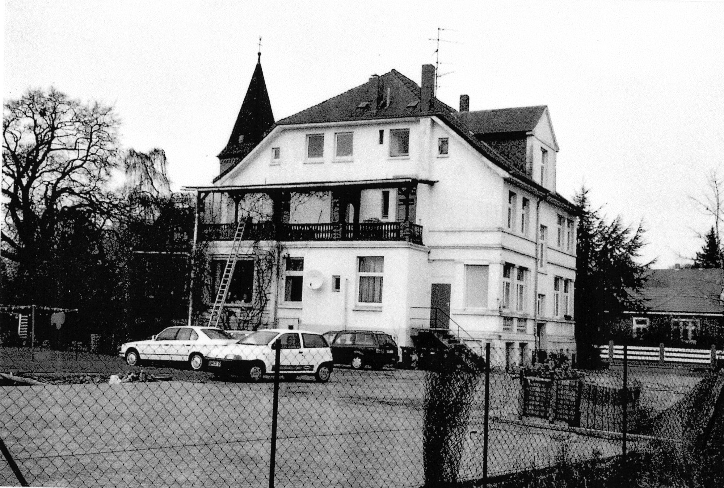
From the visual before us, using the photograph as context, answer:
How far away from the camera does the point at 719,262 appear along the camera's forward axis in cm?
1452

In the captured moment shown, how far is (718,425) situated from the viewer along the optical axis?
10.1 metres

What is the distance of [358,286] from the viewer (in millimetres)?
27984

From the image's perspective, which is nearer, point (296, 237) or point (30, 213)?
point (30, 213)

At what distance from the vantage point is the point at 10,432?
1026 centimetres

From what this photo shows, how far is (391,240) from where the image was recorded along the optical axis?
27531 millimetres

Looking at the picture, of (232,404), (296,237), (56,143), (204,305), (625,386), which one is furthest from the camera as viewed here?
(296,237)

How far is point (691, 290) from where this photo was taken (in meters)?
25.6

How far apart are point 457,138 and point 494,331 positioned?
694cm

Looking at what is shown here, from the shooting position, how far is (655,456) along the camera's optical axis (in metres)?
9.77

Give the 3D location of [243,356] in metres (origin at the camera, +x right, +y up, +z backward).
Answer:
(-2.66, -2.51, -18.52)

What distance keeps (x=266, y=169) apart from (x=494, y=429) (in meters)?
20.8

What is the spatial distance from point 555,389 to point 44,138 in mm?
10712

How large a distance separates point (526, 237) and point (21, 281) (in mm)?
17381

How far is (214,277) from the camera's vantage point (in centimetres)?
2527

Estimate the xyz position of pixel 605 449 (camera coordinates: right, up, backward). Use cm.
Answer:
(313, -264, -1066)

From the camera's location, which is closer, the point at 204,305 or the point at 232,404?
the point at 232,404

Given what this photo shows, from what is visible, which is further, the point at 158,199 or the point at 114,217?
the point at 158,199

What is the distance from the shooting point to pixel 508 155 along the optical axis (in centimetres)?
3069

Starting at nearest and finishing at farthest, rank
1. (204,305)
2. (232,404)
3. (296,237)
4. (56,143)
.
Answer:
(232,404) → (56,143) → (204,305) → (296,237)

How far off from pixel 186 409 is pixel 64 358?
710 centimetres

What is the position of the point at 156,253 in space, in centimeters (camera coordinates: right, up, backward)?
(-528, -25, -2125)

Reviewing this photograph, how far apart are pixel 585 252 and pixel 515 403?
65.0 feet
